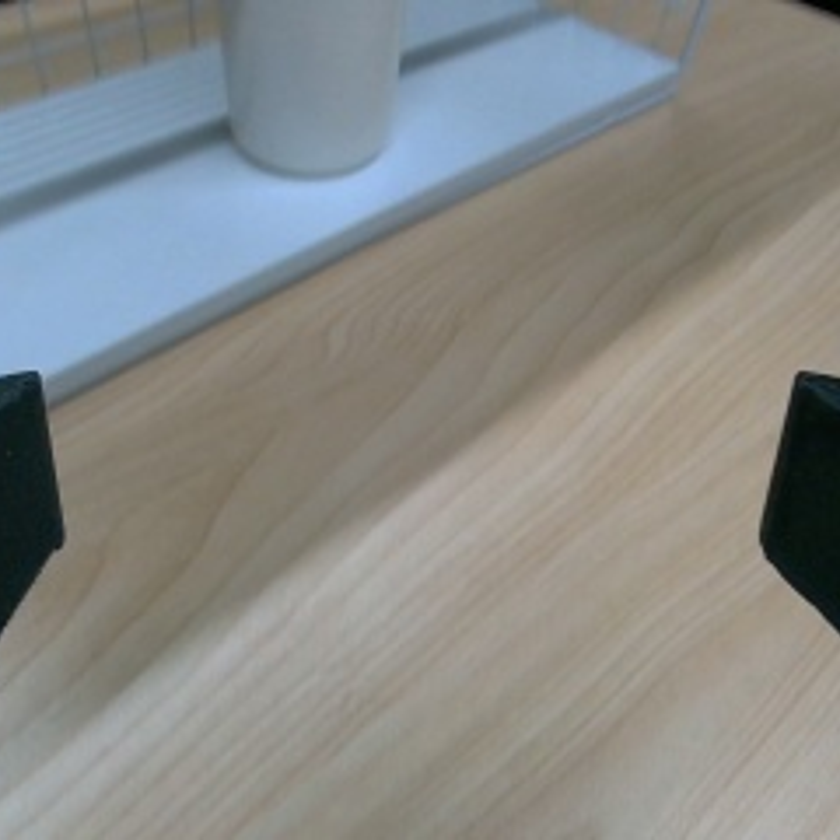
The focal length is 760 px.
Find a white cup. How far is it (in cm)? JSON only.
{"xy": [313, 50], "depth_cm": 25.4}
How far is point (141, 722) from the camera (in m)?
0.176
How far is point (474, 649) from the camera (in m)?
0.192
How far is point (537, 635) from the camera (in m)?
0.196
